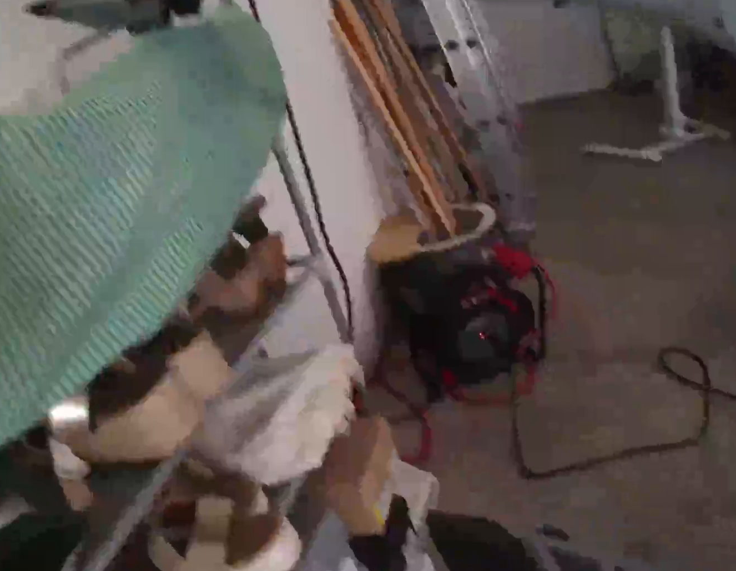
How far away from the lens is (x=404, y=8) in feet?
7.76

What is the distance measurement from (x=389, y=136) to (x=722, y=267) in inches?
43.32

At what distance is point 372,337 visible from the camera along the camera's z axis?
172.5 cm

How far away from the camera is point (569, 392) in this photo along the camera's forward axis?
4.646 feet

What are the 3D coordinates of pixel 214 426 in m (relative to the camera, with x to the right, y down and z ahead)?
(-0.177, 0.163, 0.612)

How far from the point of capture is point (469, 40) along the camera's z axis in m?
2.02

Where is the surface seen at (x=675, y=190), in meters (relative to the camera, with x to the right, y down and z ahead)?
(1.243, -0.396, 2.310)

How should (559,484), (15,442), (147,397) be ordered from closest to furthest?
(147,397)
(15,442)
(559,484)

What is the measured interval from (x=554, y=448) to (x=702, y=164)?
1842 millimetres

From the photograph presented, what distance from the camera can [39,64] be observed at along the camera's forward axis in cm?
68.5

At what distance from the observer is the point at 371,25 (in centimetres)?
187.8

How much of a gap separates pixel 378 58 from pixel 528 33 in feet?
7.56

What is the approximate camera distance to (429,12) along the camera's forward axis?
199.5cm

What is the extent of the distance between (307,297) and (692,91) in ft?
10.33

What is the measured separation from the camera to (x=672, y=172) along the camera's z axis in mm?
2473

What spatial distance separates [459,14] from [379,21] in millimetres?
281

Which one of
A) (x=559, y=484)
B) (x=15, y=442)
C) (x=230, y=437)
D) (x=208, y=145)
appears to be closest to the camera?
(x=208, y=145)

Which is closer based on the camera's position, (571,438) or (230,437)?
(230,437)

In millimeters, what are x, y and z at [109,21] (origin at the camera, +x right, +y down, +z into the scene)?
(-168, -184, 349)

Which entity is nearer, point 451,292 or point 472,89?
point 451,292

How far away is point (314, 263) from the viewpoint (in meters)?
0.71

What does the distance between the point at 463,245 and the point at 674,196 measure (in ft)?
3.68

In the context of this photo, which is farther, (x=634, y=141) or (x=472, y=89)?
(x=634, y=141)
